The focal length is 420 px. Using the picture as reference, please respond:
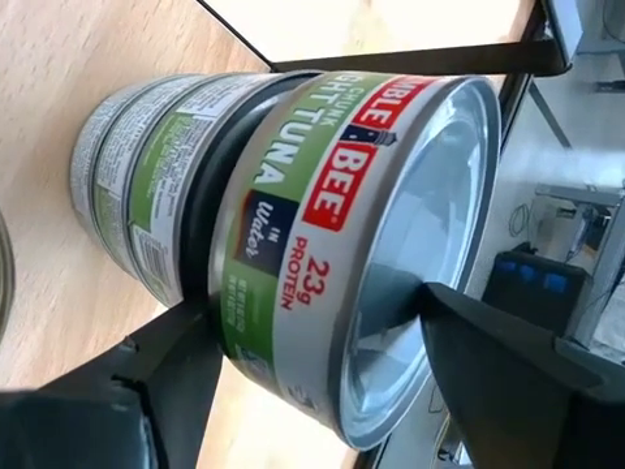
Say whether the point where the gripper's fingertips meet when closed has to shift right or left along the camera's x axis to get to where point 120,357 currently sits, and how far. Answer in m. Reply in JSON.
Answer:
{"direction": "left", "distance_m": 0.032}

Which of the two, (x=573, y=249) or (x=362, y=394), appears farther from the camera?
(x=573, y=249)

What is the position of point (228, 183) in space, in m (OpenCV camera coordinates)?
(-0.019, -0.011, 0.094)

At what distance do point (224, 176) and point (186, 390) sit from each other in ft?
0.162

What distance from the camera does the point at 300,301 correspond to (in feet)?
0.269

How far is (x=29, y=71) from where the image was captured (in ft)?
0.474

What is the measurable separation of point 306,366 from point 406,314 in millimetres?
35

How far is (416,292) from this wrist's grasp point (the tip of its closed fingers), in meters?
0.025

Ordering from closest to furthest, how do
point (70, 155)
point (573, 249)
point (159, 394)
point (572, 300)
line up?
point (159, 394), point (70, 155), point (572, 300), point (573, 249)

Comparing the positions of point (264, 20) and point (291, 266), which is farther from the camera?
point (264, 20)

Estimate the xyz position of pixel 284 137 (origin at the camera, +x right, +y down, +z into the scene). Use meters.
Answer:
(-0.006, -0.020, 0.090)

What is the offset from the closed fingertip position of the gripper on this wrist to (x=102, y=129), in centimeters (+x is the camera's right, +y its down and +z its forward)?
(-7.2, -5.4, 2.8)

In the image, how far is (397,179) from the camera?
78 mm

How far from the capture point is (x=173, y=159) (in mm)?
107

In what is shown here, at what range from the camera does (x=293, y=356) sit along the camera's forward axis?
8.6 centimetres

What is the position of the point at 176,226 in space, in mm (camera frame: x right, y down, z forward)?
(-33, -2, 101)

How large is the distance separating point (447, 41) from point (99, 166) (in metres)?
0.348

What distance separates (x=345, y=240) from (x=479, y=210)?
0.065m

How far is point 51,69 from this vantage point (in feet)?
0.489

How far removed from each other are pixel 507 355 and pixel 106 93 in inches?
6.52

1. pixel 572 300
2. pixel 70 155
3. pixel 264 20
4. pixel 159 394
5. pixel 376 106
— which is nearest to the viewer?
pixel 159 394

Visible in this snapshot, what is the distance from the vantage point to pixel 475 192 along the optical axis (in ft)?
0.398

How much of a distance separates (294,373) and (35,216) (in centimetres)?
13.2

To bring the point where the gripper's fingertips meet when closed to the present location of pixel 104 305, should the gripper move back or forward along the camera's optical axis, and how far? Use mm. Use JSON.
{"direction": "forward", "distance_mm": 79}

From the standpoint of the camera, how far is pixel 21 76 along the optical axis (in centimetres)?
14.3

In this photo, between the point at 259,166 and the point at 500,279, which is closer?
the point at 259,166

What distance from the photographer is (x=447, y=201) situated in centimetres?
11.0
